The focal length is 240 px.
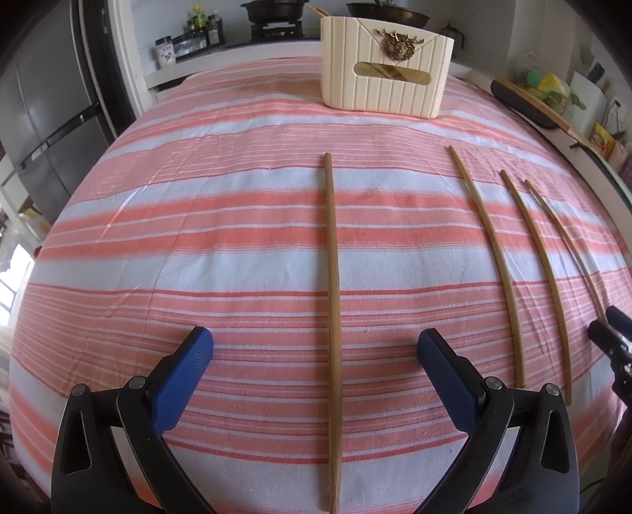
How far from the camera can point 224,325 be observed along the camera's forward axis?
11.3cm

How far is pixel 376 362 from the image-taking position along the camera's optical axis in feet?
0.337

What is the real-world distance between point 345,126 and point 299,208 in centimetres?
13.5

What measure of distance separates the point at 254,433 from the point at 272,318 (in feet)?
0.186

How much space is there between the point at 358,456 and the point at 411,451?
24 millimetres

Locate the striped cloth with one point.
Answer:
(158, 237)

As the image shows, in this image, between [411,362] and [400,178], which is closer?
[411,362]

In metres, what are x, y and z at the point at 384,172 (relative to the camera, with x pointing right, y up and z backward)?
(0.056, 0.072, -0.181)

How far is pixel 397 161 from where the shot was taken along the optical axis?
0.191 metres

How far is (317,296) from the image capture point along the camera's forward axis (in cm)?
12.3

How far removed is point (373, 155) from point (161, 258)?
18.6 cm

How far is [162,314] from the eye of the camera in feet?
0.375

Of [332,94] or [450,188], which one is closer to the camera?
[450,188]

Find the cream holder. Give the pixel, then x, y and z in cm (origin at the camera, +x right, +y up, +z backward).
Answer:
(385, 75), at (8.5, 21.9, -21.7)

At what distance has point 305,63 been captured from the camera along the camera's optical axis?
443 millimetres

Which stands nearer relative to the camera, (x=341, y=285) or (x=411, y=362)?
(x=411, y=362)

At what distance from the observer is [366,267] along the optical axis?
13.2cm

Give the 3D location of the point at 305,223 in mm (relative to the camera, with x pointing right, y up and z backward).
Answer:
(-5, 24, -150)

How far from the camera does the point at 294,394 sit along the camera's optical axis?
95 mm
